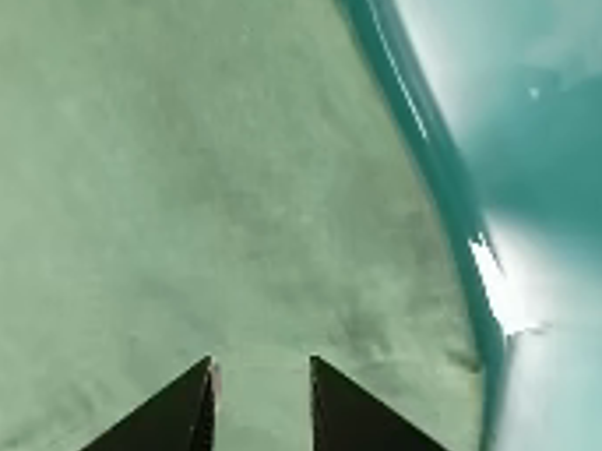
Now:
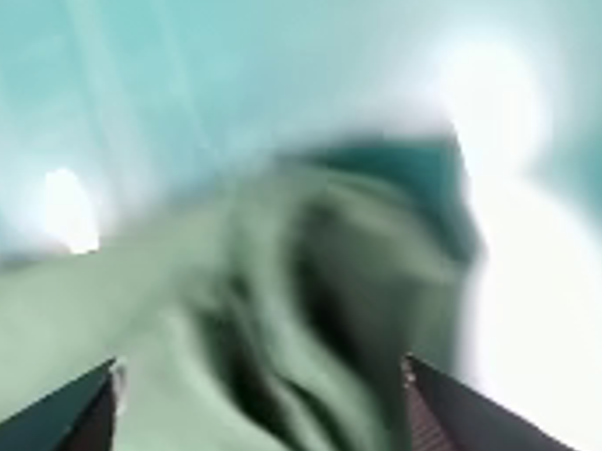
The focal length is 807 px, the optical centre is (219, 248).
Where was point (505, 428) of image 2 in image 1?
on the gripper
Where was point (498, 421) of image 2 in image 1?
on the gripper
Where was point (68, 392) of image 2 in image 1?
on the gripper
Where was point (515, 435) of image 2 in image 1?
on the gripper
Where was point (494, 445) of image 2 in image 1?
on the gripper
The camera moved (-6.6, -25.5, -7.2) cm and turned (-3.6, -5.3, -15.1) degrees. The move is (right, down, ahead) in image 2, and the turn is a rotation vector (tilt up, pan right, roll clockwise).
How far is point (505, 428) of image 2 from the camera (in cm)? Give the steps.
Same point in image 1: it moves with the camera, so can't triangulate
Depth ≈ 12.5 cm
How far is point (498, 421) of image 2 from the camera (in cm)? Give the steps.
Same point in image 1: it moves with the camera, so can't triangulate
Depth ≈ 12.8 cm
